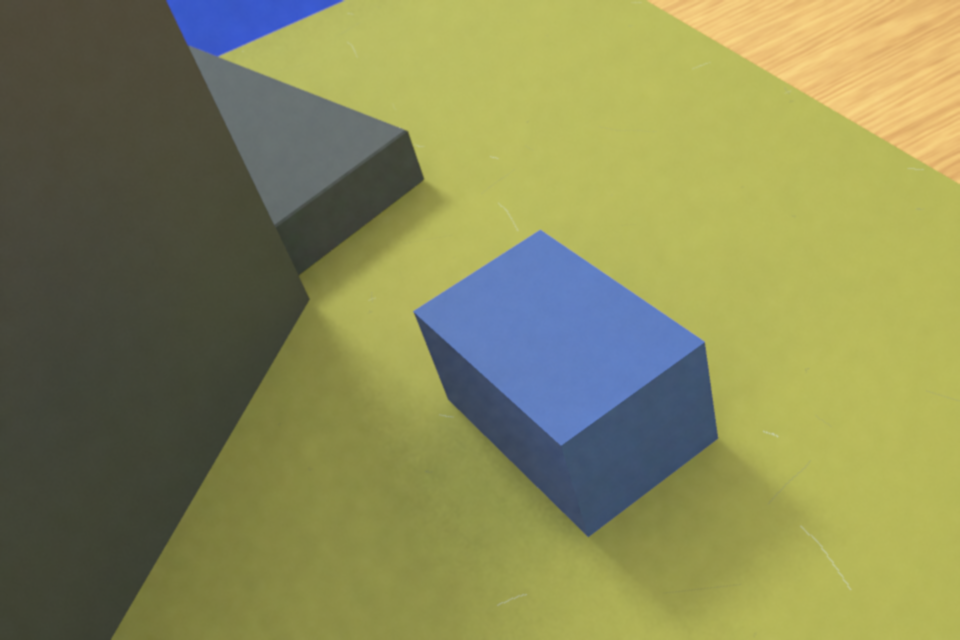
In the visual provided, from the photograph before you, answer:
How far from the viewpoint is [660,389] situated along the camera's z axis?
0.268m

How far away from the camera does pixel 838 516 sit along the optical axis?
0.879ft

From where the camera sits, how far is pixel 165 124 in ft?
1.016

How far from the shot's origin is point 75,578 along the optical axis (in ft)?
0.927

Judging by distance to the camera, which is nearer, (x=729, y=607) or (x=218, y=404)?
(x=729, y=607)

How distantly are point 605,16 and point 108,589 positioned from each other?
1.111 feet

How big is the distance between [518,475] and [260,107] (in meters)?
0.231

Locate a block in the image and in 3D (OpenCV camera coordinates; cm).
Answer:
(571, 377), at (2.4, 1.5, 27.2)

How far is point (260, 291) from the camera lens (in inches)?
14.12

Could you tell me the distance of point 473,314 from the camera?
0.299 meters

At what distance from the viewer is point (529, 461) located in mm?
290

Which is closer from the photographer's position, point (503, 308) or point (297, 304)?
point (503, 308)

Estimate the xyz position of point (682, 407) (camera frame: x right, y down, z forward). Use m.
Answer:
(0.054, 0.024, 0.278)

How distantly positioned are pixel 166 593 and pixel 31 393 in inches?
2.98

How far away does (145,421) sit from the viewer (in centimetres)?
30.6

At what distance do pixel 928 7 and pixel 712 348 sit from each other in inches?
68.82

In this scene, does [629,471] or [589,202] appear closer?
[629,471]

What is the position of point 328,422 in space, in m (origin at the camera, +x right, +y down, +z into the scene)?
(-0.050, 0.034, 0.339)
